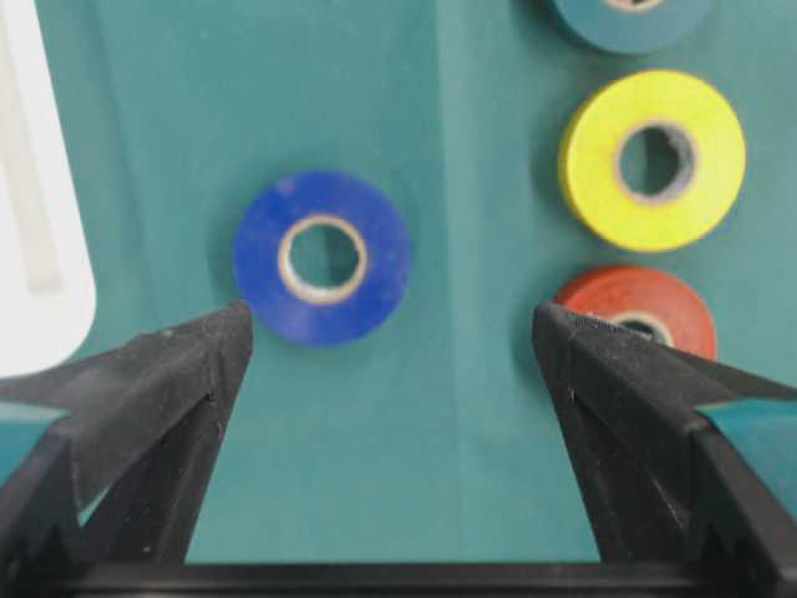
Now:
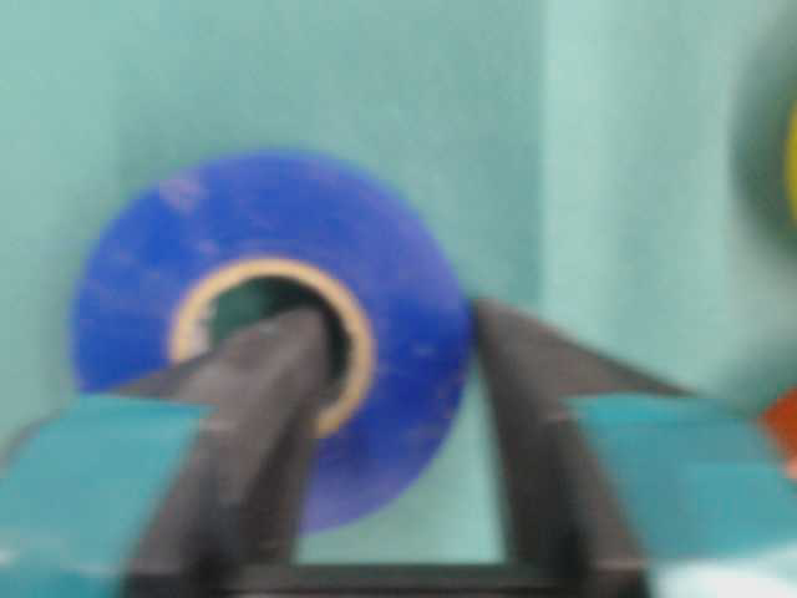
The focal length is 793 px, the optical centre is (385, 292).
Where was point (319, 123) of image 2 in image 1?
[343, 159]
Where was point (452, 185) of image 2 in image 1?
[403, 186]
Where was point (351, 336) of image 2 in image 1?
[358, 251]
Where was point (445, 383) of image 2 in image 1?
[400, 272]
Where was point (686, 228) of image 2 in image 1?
[512, 205]
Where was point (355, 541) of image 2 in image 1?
[360, 364]
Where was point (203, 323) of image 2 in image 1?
[294, 245]
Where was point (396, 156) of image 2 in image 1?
[377, 173]
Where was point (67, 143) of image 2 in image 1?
[229, 168]
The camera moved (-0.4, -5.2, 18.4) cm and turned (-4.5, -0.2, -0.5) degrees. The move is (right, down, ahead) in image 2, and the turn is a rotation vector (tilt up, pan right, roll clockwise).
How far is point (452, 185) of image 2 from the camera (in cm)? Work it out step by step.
Same point in image 1: (403, 186)
Lens distortion: small
With the camera's turn undone = (403, 186) rotated by (4.5, 0.2, 0.5) degrees = (407, 122)
Shift in y = 122 − 185 = -63 px
Pixels from centre = 122 − 292 = -170 px
Depth = (focal length × move down − pixels from centre × move ahead) ÷ shift = (793 × (-5.2) − (-170) × 18.4) ÷ (-63) = (-4123.6 − (-3128)) ÷ (-63) = -995.6 ÷ (-63) = 15.8 cm
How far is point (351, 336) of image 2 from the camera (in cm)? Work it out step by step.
Same point in image 1: (358, 251)
Lens distortion: small
With the camera's turn undone = (358, 251) rotated by (4.5, 0.2, 0.5) degrees = (361, 188)
Shift in y = 188 − 336 = -148 px
Pixels from centre = 188 − 292 = -104 px
Depth = (focal length × move down − pixels from centre × move ahead) ÷ shift = (793 × (-5.2) − (-104) × 18.4) ÷ (-148) = (-4123.6 − (-1913.6)) ÷ (-148) = -2210 ÷ (-148) = 14.9 cm
